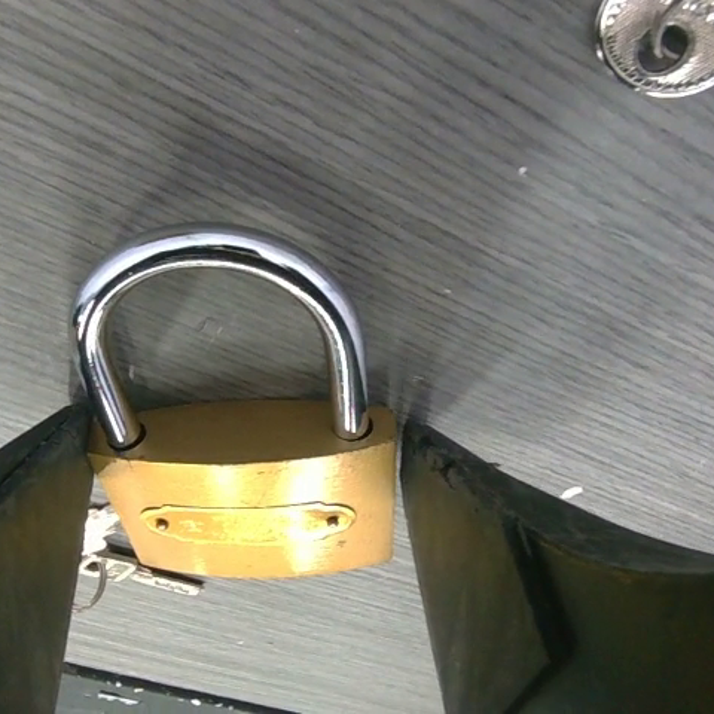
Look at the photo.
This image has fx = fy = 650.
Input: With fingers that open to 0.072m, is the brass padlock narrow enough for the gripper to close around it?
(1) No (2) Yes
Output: 2
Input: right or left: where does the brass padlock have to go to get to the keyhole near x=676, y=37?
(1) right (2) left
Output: 1
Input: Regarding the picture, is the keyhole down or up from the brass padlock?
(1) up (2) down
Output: 1
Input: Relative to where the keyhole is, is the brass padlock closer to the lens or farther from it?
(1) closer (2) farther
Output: 2
